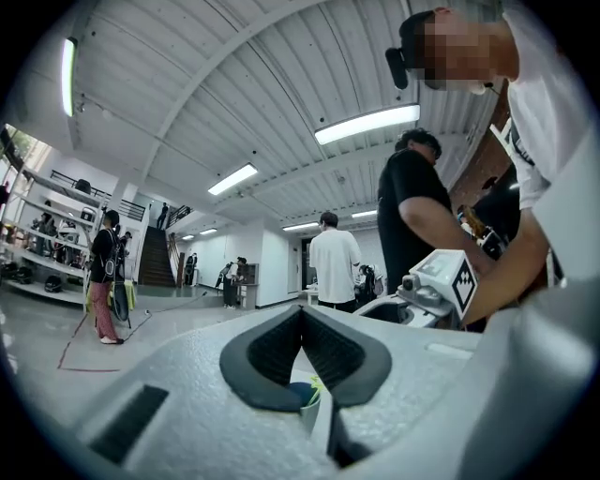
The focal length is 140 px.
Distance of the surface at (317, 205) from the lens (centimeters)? ~410 centimetres
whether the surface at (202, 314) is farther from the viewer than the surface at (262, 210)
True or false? false
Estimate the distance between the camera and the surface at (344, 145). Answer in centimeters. ~203 centimetres
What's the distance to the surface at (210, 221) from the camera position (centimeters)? ~480 centimetres
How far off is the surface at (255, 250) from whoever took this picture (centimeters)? ~428 centimetres
